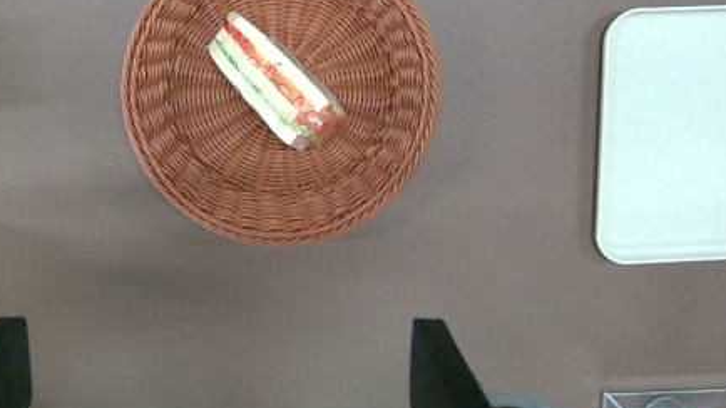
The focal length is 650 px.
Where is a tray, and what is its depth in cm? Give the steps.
Position in the image: (701, 94)
Opposite edges: (700, 7), (700, 260)
Apparent size = 260 - 7 = 253 px
True size ≈ 25.4 cm
Depth = focal length · true size / apparent size = 650 · 25.4 / 253 = 65.3 cm
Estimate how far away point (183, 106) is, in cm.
60.5
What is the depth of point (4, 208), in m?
0.637
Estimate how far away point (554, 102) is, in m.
0.630
